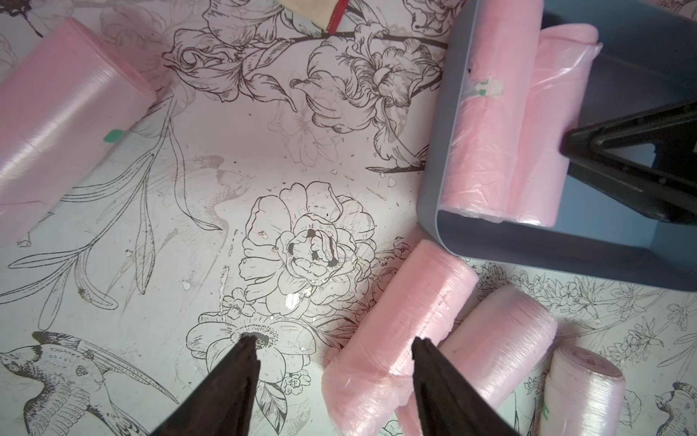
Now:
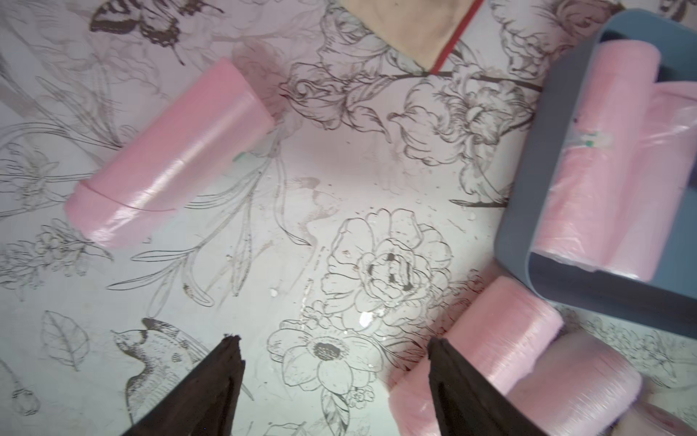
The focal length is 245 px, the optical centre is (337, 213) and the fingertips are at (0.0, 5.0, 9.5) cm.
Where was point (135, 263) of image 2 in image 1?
[15, 271]
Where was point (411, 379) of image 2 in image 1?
[342, 356]
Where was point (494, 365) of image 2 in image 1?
[412, 328]
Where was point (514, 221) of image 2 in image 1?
[429, 183]
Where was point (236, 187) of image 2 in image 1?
[126, 173]
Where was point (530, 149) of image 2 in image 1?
[440, 108]
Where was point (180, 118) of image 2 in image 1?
[18, 92]
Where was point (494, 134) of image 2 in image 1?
[405, 96]
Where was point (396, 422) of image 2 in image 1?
[325, 401]
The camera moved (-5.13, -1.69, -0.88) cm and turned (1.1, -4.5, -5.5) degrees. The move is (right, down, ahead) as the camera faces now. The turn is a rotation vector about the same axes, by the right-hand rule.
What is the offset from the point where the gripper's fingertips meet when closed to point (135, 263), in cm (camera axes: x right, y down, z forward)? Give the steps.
Match in image 1: (15, 271)
Lens distortion: small
Corrected for the turn = (15, 271) rotated by (-1.1, 4.5, 5.5) degrees = (58, 243)
Disparity in x = 58 - 135 = -77 px
Pixels from centre = 58 - 337 = -279 px
Depth = (focal length × move right - pixels from centre × move ahead) / disparity = (245 × (-5.13) - (-279) × (-0.88)) / (-77) = (-1256.85 - 245.52) / (-77) = -1502.37 / (-77) = 19.5 cm
Right of the camera ≈ -16.0 cm
Down from the camera ≈ 3.7 cm
Offset = (right, down, depth) - fingertips = (-16.0, 3.7, 19.5) - (0.0, 5.0, 9.5) = (-16.0, -1.3, 10.0) cm
Would the fingertips close on that exact spot? no
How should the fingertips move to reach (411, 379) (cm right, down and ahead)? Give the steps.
Match in image 1: (342, 356)
Lens distortion: small
Corrected for the turn = (342, 356) rotated by (-1.1, 4.5, 5.5) degrees = (347, 363)
Disparity in x = 347 - 411 = -64 px
Pixels from centre = 347 - 337 = 10 px
Depth = (focal length × move right - pixels from centre × move ahead) / disparity = (245 × (-5.13) - 10 × (-0.88)) / (-64) = (-1256.85 - (-8.8)) / (-64) = -1248.05 / (-64) = 19.5 cm
Right of the camera ≈ 5.9 cm
Down from the camera ≈ 12.4 cm
Offset = (right, down, depth) - fingertips = (5.9, 12.4, 19.5) - (0.0, 5.0, 9.5) = (5.9, 7.4, 10.0) cm
Would the fingertips close on that exact spot? no
